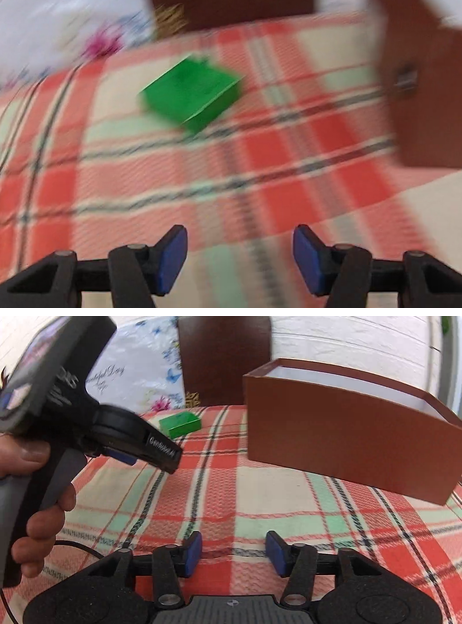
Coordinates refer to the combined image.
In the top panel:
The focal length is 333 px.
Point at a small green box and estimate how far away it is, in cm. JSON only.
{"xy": [191, 98], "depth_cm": 24.3}
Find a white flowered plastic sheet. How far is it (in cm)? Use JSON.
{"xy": [4, 1], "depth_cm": 28.3}
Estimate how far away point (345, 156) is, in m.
0.212
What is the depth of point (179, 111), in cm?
23.7
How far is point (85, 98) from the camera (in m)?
0.287
